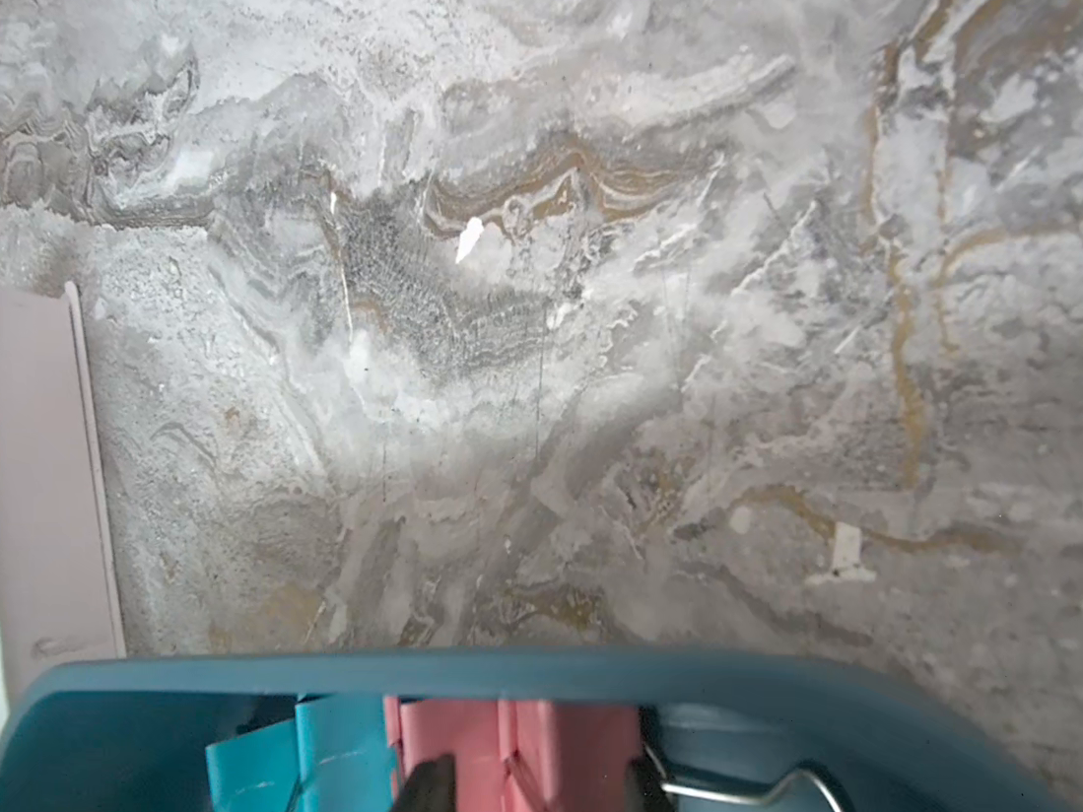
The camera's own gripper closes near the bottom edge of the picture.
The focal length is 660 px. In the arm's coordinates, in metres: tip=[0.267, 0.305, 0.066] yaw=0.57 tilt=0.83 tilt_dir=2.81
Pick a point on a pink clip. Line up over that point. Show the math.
Pink clip: at (571, 747)
Where the gripper would land: (681, 715)
Offset right in the image ≈ -0.012 m
Offset up in the image ≈ -0.002 m
Image right, in the arm's axes = (cos(yaw), sin(yaw)) = (cos(0.57), sin(0.57)) = (0.842, 0.540)
Image up, in the arm's axes = (-sin(yaw), cos(yaw)) = (-0.540, 0.842)
Move = offset right × image right + offset up × image up = -0.012 × (0.842, 0.540) + (-0.002) × (-0.540, 0.842) = (-0.009, -0.008) m
New position = tip + move = (0.267, 0.305) + (-0.009, -0.008) = (0.258, 0.297) m
Distance to move = √((-0.009)² + (-0.008)²) = 0.012 m
Lined up to begin with (within 0.02 m)? 0.012 < 0.02, so yes
